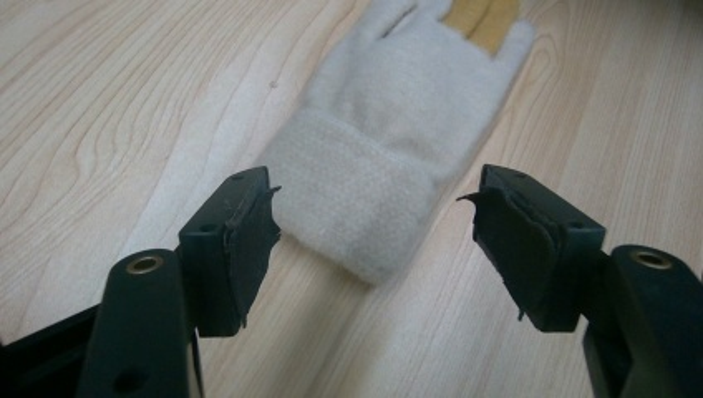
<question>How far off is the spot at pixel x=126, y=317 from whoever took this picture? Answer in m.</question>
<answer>0.058 m</answer>
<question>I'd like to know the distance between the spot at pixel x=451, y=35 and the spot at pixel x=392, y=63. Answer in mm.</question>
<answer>49 mm</answer>
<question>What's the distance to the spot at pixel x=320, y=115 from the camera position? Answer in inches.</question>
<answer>6.3 in</answer>
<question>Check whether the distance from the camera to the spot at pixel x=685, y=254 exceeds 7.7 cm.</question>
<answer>yes</answer>
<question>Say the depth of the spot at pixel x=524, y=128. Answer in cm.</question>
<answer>19.5 cm</answer>
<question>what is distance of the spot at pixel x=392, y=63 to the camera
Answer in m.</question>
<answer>0.164 m</answer>
